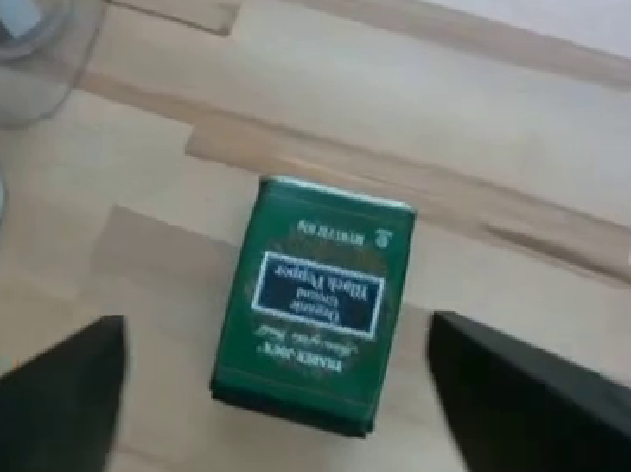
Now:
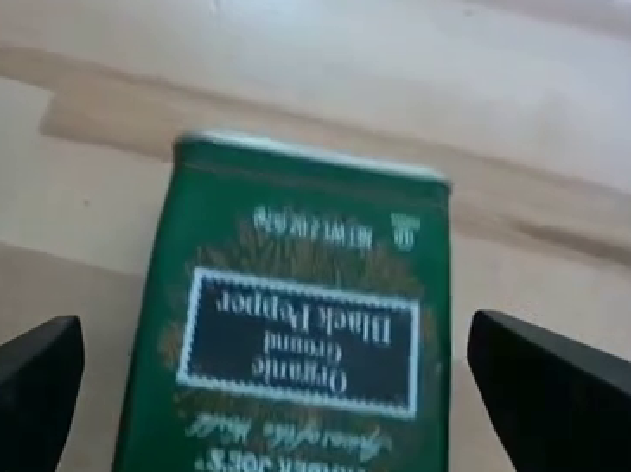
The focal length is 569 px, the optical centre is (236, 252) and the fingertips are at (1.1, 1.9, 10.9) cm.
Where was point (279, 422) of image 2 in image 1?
[300, 333]
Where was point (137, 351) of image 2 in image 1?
[233, 291]
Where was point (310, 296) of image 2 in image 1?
[324, 270]
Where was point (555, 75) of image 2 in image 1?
[540, 116]
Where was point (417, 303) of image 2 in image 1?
[383, 279]
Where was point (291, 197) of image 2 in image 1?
[320, 215]
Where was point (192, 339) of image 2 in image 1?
[261, 288]
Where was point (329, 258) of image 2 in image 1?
[337, 250]
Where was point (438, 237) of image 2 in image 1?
[402, 242]
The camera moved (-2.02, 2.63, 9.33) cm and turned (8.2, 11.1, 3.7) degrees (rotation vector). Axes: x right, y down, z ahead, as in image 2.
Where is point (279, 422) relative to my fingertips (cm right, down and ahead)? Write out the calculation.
In image 1: (300, 333)
Lens distortion: small
Without the rotation = (300, 333) rotated by (-8.2, -11.1, -3.7) degrees = (197, 417)
Disparity in x = 197 - 279 = -82 px
Pixels from centre = 197 - 236 = -39 px
Depth = (focal length * move right - pixels from centre * move ahead) / disparity = (569 * (-2.02) - (-39) * 9.33) / (-82) = (-1149.38 - (-363.87)) / (-82) = -785.51 / (-82) = 9.6 cm
Right of the camera = (x - centre x) * depth / focal length = (279 - 236) * 9.6 / 569 = 0.7 cm
Down from the camera = (y - centre y) * depth / focal length = (422 - 252) * 9.6 / 569 = 2.9 cm
From the fingertips = (right, down, depth) - fingertips = (0.7, 2.9, 9.6) - (1.1, 1.9, 10.9) = (-0.4, 1.0, -1.3) cm
Between the fingers? yes
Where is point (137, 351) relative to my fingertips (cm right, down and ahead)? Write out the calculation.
In image 1: (233, 291)
Lens distortion: small
Without the rotation = (233, 291) rotated by (-8.2, -11.1, -3.7) degrees = (125, 380)
Disparity in y = 380 - 351 = 29 px
Pixels from centre = 380 - 252 = 128 px
Depth = (focal length * move down - pixels from centre * move ahead) / disparity = (569 * 2.63 - 128 * 9.33) / 29 = (1496.47 - 1194.24) / 29 = 302.23 / 29 = 10.4 cm
Right of the camera = (x - centre x) * depth / focal length = (137 - 236) * 10.4 / 569 = -1.8 cm
Down from the camera = (y - centre y) * depth / focal length = (351 - 252) * 10.4 / 569 = 1.8 cm
From the fingertips = (right, down, depth) - fingertips = (-1.8, 1.8, 10.4) - (1.1, 1.9, 10.9) = (-2.9, -0.1, -0.5) cm
Between the fingers? maybe
